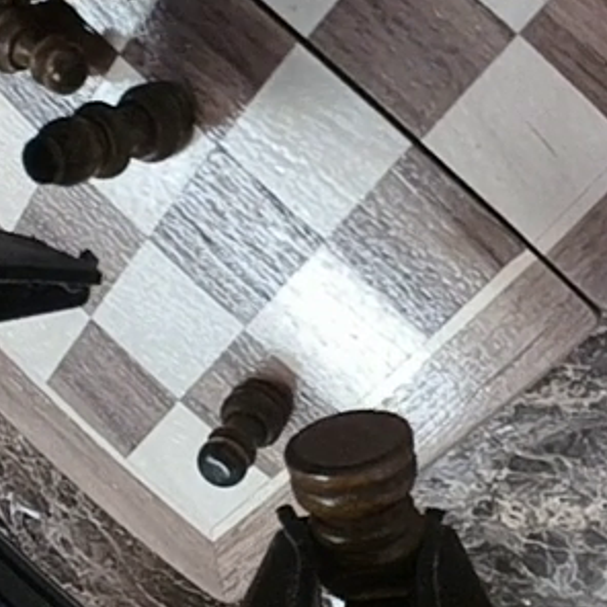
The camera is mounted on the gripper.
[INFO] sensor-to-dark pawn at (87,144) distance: 12 cm
